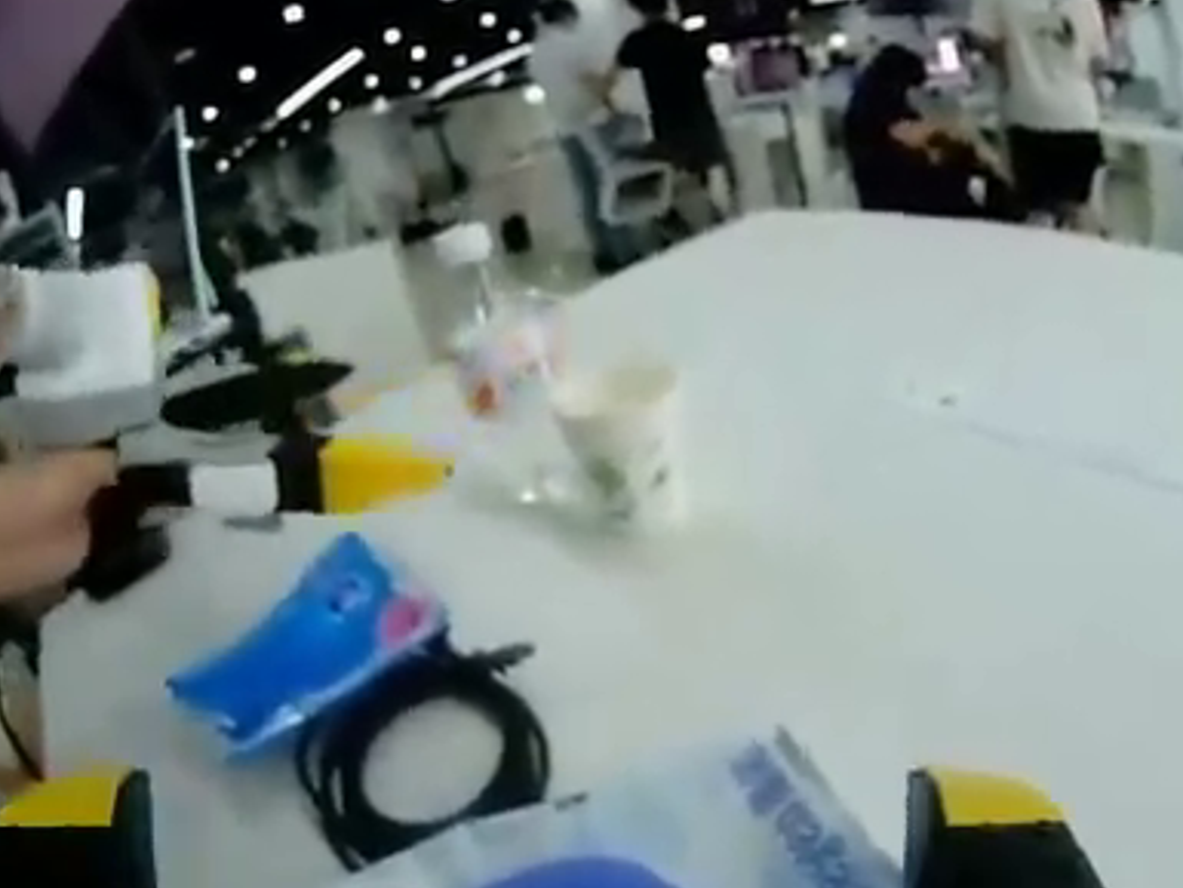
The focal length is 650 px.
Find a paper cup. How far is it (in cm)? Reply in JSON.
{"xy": [616, 413], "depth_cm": 31.8}
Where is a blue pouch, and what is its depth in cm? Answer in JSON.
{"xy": [357, 616], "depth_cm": 32.1}
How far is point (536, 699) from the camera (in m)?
0.282
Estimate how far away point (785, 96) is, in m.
2.778
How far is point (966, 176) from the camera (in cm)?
168.1
